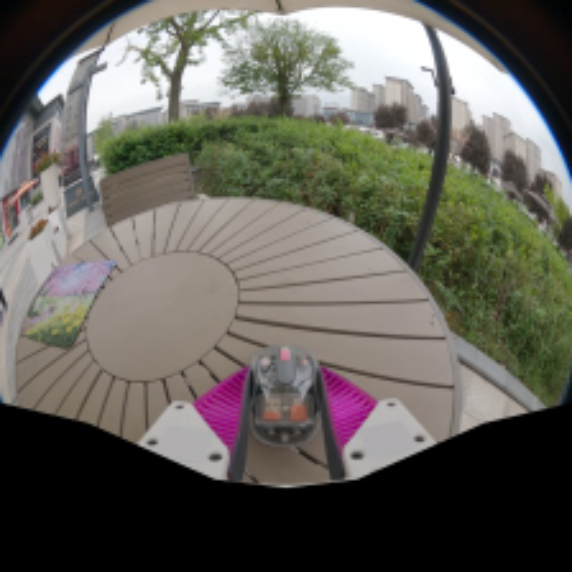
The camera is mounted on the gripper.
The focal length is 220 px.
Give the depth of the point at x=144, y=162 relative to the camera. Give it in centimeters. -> 245.4
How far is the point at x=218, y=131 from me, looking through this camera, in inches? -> 121.7
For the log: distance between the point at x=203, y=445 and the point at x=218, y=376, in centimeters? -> 14.8
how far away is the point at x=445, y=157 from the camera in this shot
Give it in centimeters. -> 48.8
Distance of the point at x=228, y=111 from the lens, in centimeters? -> 393.7
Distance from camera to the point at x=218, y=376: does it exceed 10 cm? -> yes
